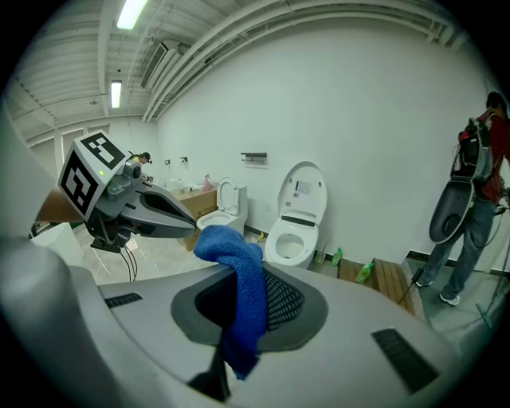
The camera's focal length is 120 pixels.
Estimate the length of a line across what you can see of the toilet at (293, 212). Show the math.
Physical size ≈ 41.7 cm
Endpoints: (278, 209), (321, 220)
Size in pixels = √((321 - 278)² + (220 - 209)²) = 44 px
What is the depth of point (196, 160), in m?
2.099
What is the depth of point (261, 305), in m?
0.083
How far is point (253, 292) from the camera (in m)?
0.084
